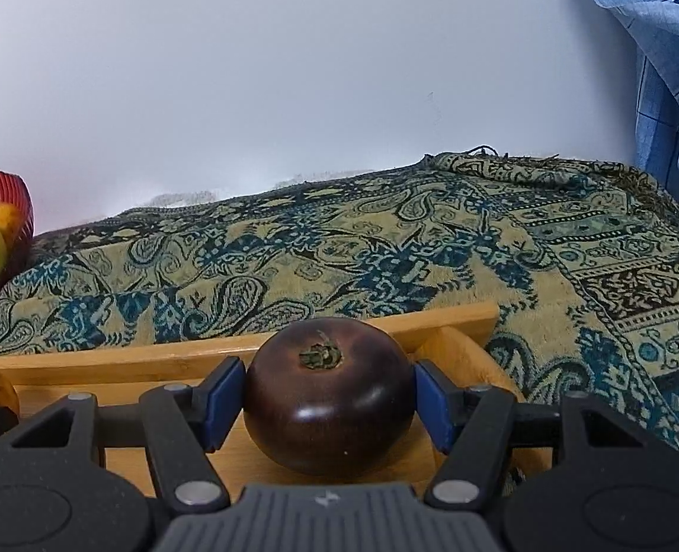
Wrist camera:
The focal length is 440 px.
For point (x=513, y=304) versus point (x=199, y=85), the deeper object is point (x=199, y=85).
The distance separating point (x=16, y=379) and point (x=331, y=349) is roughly 8.8 inches.
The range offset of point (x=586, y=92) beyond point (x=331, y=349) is 14.0 inches.
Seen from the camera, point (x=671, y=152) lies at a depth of 17.5 inches.
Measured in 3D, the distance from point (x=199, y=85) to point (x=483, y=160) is 13.4 inches.
